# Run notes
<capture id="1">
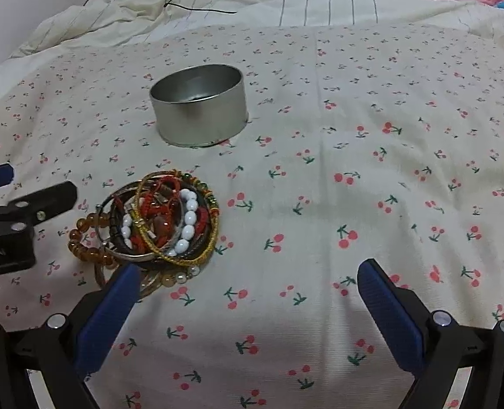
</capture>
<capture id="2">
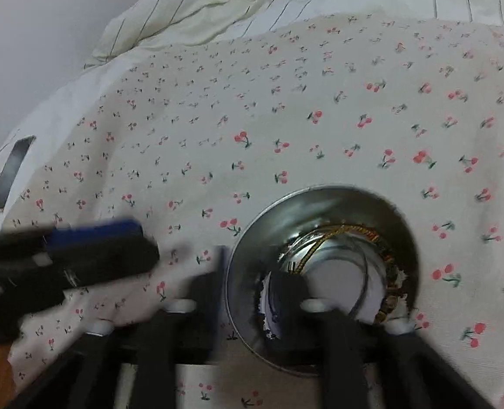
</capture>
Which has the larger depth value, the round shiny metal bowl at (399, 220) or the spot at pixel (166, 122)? the spot at pixel (166, 122)
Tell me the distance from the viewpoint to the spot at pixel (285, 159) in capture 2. 22.1 cm
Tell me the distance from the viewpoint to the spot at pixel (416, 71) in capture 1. 27.6 cm
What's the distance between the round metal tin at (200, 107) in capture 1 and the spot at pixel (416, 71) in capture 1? 28.7 cm
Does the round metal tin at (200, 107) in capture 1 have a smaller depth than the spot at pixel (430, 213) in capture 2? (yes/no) no
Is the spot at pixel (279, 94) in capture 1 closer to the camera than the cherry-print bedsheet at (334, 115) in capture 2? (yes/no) no
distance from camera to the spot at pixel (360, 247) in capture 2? 15.1 cm
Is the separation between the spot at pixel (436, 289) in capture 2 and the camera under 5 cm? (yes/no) no
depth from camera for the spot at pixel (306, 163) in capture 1 19.5 cm
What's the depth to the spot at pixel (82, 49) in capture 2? 53.1 cm
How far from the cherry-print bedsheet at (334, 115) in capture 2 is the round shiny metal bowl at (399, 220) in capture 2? 13.7 cm
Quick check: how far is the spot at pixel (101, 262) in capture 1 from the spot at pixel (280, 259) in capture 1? 12.8 cm
